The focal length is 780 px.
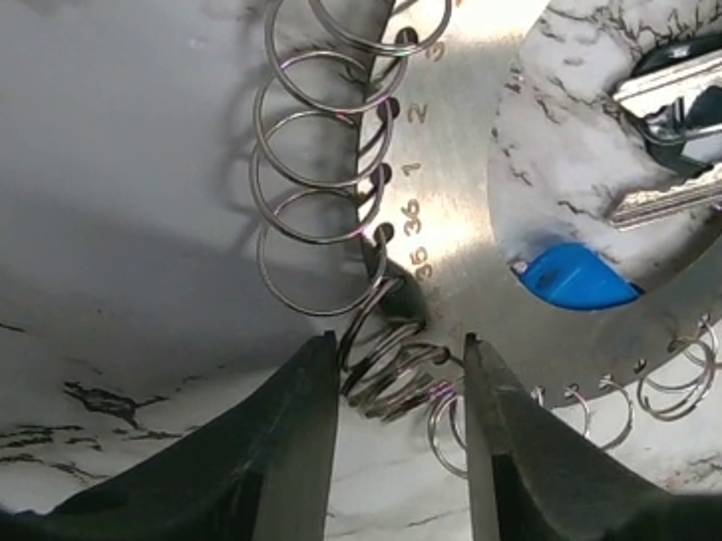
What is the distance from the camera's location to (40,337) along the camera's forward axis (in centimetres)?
13.0

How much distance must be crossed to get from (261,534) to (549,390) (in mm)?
111

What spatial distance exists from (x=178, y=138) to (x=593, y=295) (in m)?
0.100

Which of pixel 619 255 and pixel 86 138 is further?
pixel 619 255

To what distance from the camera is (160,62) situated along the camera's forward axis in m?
0.118

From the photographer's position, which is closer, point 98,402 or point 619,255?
point 98,402

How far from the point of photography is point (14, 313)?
0.414 feet

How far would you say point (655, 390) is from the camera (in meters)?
0.218

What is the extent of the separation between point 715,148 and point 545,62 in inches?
2.05

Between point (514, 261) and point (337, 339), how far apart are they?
0.043 m

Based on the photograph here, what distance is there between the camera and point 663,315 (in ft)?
0.622

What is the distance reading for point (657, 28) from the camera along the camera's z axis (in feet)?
0.513

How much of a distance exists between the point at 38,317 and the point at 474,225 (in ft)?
0.257

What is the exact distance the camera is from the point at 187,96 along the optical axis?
12.2 centimetres

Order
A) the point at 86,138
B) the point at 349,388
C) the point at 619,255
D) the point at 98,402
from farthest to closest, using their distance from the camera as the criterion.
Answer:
the point at 619,255 → the point at 349,388 → the point at 98,402 → the point at 86,138

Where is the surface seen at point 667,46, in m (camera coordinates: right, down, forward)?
(0.065, -0.047, 0.158)

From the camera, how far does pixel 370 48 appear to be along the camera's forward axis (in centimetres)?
12.7

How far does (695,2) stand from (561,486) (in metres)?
0.122

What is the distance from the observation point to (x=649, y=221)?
0.183 meters

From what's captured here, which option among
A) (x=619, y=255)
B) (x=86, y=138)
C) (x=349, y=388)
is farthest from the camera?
(x=619, y=255)

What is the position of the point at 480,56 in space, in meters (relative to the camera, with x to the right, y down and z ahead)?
(0.021, -0.038, 0.135)

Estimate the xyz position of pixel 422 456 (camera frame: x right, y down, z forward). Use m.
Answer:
(0.015, 0.044, 0.185)
